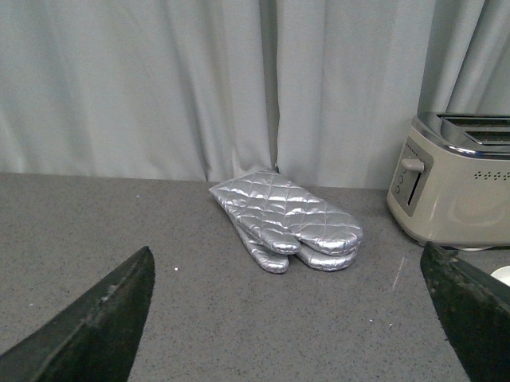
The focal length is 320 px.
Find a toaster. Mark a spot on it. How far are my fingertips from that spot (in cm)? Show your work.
Where the fingertips would meet: pixel (286, 253), depth: about 10.2 cm
Toaster: pixel (449, 195), depth: about 47.0 cm
Forward = object depth - fingertip depth = 47.0 - 10.2 = 36.8 cm
Right of the fingertips: about 27.9 cm
Down from the fingertips: about -1.9 cm
Distance = sqrt(forward^2 + right^2 + down^2) = sqrt(36.8^2 + 27.9^2 + (-1.9)^2) = 46.2 cm
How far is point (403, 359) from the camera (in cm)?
36.5
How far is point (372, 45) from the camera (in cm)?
53.0
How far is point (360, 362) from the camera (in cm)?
36.1
